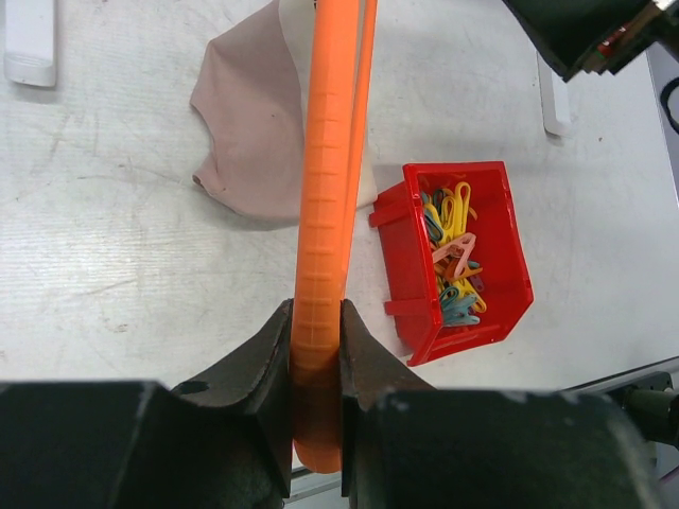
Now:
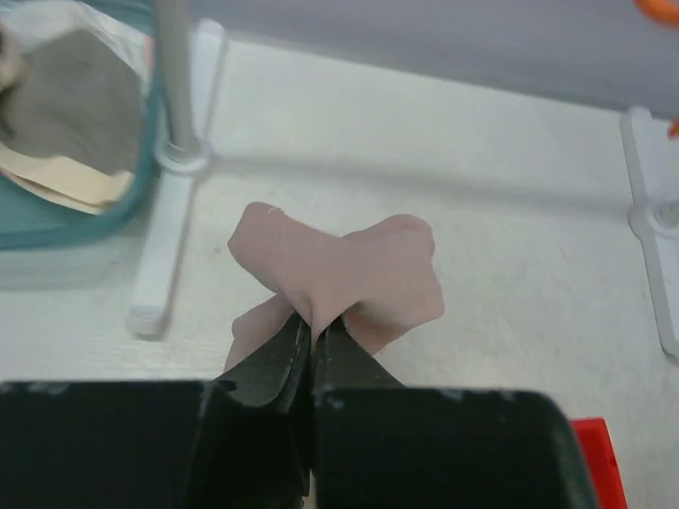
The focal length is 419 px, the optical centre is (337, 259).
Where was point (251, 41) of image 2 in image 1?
out of view
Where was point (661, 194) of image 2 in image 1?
out of view
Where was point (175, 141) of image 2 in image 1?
out of view
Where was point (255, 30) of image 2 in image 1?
out of view
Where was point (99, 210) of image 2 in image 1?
out of view
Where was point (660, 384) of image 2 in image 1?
[541, 158]
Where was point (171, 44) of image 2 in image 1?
out of view
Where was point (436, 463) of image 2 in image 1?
on the gripper
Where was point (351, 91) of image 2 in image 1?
out of view
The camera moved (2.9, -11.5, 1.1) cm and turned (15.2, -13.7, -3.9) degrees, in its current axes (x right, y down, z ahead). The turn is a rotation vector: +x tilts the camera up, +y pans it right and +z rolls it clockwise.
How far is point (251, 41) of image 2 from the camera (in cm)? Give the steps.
In image 1: out of view, so can't triangulate
Estimated depth: about 52.8 cm
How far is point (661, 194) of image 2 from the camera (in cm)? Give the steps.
In image 1: out of view, so can't triangulate
Estimated depth: about 56.6 cm
